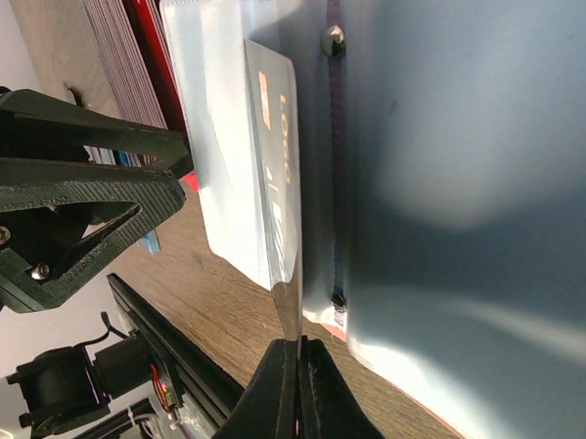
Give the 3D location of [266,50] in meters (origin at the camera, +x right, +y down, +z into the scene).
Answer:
(-0.006, -0.036, 0.081)

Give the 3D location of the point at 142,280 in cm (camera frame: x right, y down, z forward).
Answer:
(-16.5, 6.7, 41.6)

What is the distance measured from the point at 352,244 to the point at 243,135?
42 millimetres

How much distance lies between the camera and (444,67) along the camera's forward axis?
0.204ft

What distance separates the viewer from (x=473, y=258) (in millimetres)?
70

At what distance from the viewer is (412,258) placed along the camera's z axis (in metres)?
0.08

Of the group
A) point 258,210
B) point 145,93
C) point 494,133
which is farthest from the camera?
point 145,93

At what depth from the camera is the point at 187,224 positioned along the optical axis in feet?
0.74

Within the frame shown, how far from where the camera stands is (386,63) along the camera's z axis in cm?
7.1

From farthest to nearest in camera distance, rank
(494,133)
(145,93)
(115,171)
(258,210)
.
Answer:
(145,93), (115,171), (258,210), (494,133)

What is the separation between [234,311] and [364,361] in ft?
0.38

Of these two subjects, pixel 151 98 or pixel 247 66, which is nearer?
pixel 247 66

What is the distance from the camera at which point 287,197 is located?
0.09 meters

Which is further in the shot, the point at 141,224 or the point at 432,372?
the point at 141,224

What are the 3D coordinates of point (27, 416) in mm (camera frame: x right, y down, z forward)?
(-272, 202, 384)

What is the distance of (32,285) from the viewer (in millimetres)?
147

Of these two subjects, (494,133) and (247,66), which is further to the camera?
(247,66)

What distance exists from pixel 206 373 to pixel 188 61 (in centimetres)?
29.0

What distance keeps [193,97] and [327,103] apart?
0.05 metres

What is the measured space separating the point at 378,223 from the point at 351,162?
16 mm

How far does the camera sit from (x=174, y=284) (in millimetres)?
303

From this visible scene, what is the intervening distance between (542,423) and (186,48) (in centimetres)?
12.7

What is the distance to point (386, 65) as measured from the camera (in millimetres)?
71
